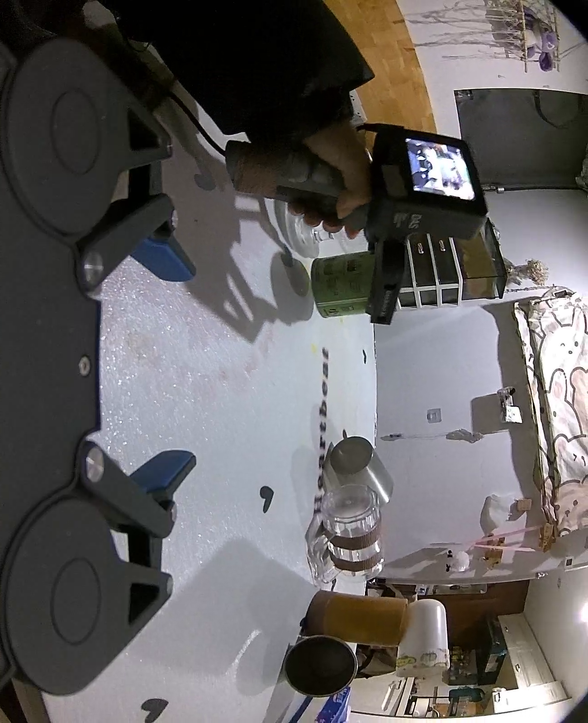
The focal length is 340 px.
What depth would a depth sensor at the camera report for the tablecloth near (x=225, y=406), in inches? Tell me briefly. Looks like 9.2in.
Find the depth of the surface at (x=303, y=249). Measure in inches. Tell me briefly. Somewhere near 15.7in.
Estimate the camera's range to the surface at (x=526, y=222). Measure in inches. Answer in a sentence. The surface at (x=526, y=222) sits about 44.8in away.
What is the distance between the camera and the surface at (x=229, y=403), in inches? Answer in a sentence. That's 9.4in.
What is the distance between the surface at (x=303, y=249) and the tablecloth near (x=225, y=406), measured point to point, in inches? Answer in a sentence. It's about 9.9in.
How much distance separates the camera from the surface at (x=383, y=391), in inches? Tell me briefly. About 50.5in.
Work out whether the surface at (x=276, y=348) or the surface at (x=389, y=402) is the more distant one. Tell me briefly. the surface at (x=389, y=402)
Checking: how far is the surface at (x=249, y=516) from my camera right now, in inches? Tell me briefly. Close to 9.7in.
